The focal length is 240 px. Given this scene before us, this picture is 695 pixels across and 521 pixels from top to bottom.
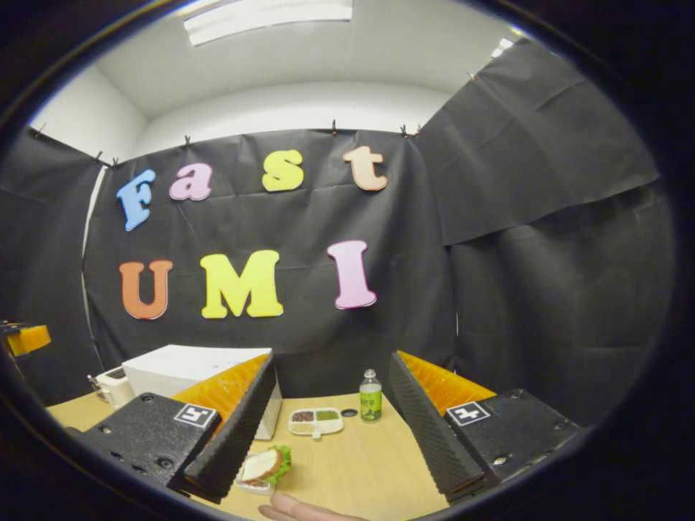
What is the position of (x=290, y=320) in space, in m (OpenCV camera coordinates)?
(-0.224, 0.272, 0.874)

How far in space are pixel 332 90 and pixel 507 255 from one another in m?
1.791

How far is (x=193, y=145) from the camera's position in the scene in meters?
0.898

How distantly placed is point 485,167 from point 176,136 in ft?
5.879

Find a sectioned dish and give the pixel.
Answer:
(316,422)

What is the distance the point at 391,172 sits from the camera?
3.393ft

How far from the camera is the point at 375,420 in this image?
53.9 centimetres

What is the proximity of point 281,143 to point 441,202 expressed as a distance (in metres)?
0.834

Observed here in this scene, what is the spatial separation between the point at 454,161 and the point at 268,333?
1.129 meters

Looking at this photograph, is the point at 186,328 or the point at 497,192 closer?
the point at 497,192

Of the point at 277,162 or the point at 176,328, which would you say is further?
the point at 277,162

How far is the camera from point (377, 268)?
94.3 centimetres

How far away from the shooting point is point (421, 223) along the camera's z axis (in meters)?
0.994

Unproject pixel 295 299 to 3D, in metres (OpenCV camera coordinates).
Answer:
(-0.208, 0.179, 0.892)

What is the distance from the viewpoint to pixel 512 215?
1.983ft

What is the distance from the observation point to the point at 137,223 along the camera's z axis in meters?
0.755

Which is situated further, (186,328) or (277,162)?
(277,162)

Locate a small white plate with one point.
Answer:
(253, 488)

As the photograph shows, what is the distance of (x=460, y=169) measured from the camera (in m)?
0.809
